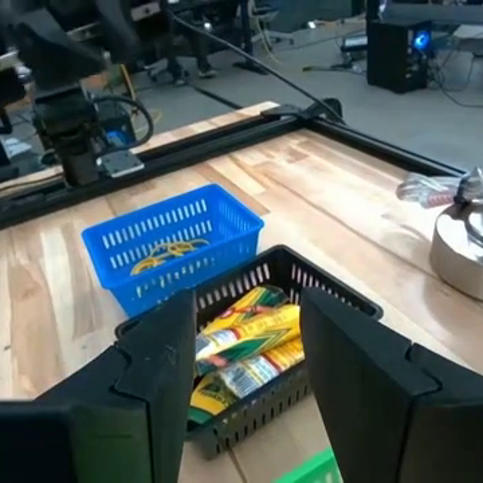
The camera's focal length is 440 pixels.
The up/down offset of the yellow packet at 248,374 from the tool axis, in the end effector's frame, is 0.127 m down.
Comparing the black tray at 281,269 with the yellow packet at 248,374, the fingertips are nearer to the yellow packet.
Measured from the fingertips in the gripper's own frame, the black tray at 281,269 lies 0.045 m right, 0.096 m down and 0.239 m forward.
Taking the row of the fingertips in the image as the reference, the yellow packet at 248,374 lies below it.
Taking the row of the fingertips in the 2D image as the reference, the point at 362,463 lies below it.
